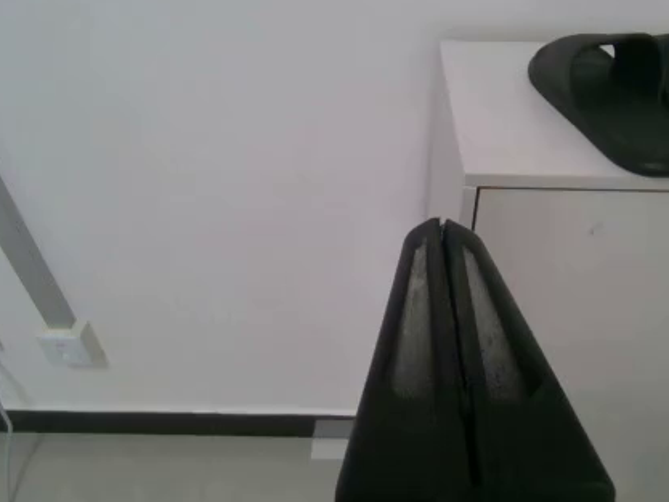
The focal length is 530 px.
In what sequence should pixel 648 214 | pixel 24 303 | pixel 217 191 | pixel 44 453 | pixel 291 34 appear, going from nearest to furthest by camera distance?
pixel 648 214
pixel 291 34
pixel 217 191
pixel 24 303
pixel 44 453

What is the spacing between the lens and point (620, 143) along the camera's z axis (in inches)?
11.26

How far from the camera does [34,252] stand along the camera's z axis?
67.4 centimetres

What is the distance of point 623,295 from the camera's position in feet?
1.094

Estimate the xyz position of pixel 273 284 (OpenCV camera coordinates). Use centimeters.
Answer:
(-7.6, 4.3, 68.2)

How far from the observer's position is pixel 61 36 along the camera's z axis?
0.514 metres

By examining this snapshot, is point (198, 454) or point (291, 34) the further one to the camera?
point (198, 454)

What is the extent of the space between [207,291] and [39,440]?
18.42 inches

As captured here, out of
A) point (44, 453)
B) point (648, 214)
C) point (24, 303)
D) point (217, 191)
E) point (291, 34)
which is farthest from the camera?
point (44, 453)

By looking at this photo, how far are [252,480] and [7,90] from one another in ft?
2.057

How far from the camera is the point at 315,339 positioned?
0.739m

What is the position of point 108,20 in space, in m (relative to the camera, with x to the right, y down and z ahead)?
(-0.204, -0.211, 0.502)

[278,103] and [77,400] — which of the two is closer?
[278,103]

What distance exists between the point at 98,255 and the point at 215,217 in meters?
0.164

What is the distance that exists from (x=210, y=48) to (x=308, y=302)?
1.075 ft

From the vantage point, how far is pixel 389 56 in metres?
0.499

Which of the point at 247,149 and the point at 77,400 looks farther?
the point at 77,400

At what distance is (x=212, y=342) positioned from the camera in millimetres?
758

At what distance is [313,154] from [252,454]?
543mm

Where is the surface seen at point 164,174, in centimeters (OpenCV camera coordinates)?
(-18.4, -8.4, 59.6)

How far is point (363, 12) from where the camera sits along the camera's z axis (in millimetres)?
478

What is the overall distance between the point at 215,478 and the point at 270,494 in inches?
3.66

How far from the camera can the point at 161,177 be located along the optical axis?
598 mm
